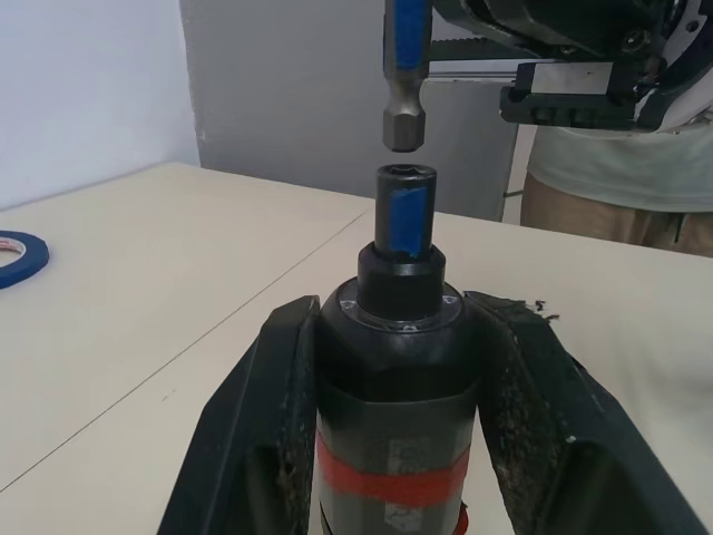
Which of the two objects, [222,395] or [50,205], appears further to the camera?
[50,205]

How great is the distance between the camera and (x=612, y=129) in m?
0.12

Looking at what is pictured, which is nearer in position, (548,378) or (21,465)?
(548,378)

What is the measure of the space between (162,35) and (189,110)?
120mm

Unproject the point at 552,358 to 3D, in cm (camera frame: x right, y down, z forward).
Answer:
(3.0, 1.4, 6.7)

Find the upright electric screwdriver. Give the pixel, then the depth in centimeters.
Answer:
[398, 367], 7.5 centimeters

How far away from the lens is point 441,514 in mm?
87

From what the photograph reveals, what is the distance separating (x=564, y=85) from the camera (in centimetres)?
12.0

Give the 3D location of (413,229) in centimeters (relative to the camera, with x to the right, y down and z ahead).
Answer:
(1.0, -0.7, 7.6)

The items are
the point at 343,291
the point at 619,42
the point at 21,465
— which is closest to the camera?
the point at 343,291

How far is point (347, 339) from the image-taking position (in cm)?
7.9

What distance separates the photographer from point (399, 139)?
7.3cm

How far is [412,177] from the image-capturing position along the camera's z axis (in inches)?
2.94

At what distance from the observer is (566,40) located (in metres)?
0.10

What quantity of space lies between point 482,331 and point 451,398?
0.045 feet

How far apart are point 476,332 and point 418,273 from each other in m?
0.02

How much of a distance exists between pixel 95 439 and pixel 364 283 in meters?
0.22

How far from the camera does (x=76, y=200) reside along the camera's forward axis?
0.57m
